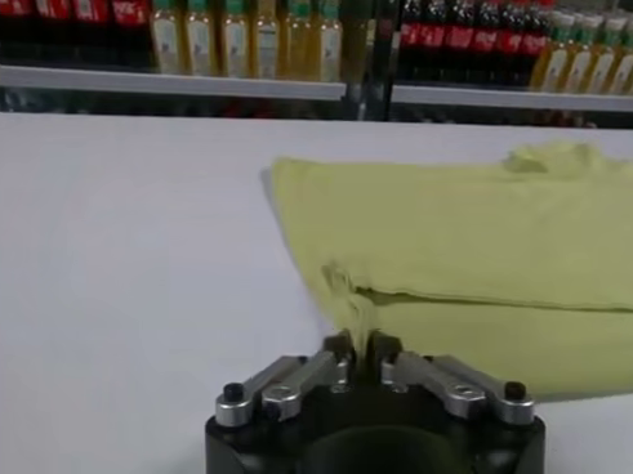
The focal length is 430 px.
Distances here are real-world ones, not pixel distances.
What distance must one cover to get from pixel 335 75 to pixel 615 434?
964mm

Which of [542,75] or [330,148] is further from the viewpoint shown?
[542,75]

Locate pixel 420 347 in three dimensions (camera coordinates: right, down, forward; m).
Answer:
(0.063, 0.066, 0.252)

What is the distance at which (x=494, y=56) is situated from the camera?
3.550 ft

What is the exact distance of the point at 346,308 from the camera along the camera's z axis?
26.4cm

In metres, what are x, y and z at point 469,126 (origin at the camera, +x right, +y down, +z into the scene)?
(0.215, -0.154, 0.587)

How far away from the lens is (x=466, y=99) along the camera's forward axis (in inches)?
43.10

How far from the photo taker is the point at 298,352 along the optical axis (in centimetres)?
23.1

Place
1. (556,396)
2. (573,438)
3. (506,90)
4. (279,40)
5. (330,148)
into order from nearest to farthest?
(573,438) → (556,396) → (330,148) → (279,40) → (506,90)

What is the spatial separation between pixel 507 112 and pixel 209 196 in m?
1.287

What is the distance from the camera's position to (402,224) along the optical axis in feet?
1.147

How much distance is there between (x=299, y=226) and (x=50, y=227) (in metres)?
0.179

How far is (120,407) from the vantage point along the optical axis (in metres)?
0.196

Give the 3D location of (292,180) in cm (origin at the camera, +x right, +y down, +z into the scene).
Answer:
(-2.2, -5.2, 39.5)

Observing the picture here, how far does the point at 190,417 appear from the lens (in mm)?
194

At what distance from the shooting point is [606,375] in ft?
0.739

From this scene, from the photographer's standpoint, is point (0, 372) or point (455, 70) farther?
point (455, 70)

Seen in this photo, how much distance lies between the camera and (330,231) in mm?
334

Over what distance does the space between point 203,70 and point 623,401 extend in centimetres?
98.2

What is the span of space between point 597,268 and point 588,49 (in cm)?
109.3

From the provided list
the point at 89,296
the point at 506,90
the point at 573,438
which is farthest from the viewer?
the point at 506,90

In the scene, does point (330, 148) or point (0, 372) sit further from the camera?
point (330, 148)

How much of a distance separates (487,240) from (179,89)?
0.838 m
